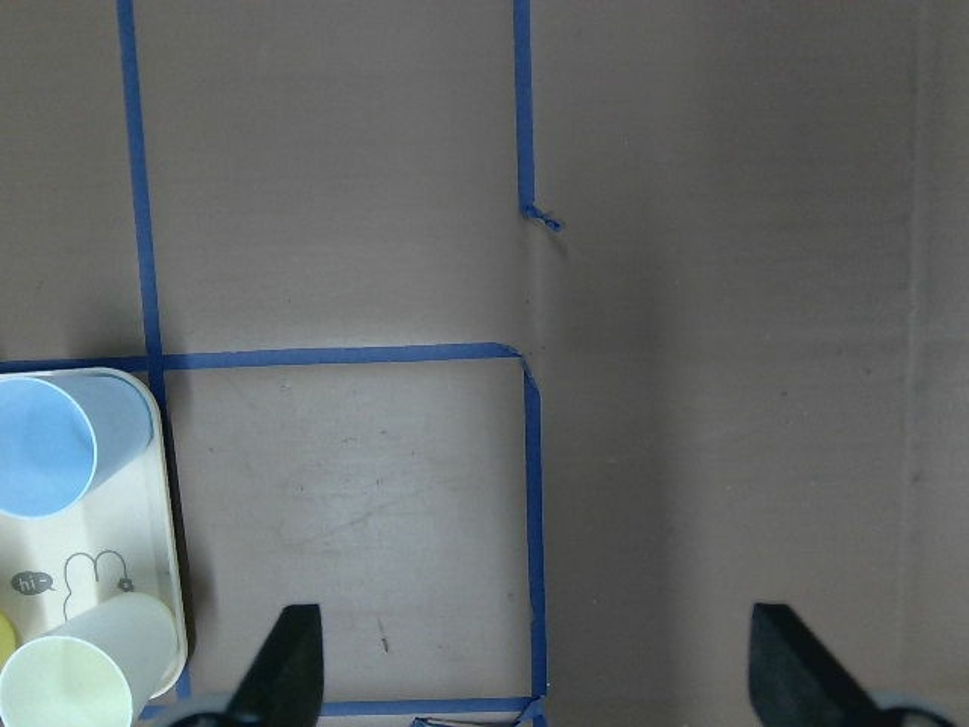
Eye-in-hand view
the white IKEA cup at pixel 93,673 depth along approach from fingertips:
11.3 inches
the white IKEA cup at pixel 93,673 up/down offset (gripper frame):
7.1 inches down
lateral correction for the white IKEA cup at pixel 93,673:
left
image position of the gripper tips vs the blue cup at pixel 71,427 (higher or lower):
lower
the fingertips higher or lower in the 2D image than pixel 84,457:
lower
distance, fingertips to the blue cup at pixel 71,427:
16.0 inches
